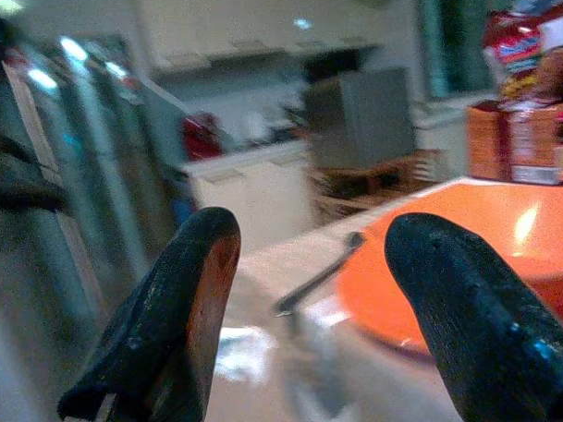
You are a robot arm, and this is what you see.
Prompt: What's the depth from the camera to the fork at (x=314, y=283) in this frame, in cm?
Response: 39.2 centimeters

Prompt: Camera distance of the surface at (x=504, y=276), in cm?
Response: 6.6 centimeters

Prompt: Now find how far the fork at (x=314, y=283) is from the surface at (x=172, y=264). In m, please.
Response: 0.332 meters

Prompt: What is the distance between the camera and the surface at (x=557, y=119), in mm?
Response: 460 millimeters

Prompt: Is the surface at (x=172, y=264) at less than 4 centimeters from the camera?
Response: Nope

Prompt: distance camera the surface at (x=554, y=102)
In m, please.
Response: 0.471 meters

